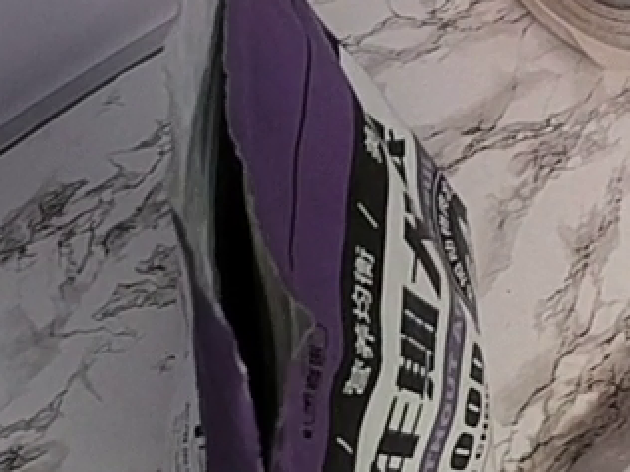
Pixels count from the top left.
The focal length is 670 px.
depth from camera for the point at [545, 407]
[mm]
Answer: approx. 370 mm
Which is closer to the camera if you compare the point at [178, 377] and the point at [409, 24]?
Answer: the point at [178, 377]
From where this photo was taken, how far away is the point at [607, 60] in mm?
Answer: approx. 432 mm
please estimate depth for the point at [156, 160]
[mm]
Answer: approx. 455 mm
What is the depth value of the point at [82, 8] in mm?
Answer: approx. 462 mm
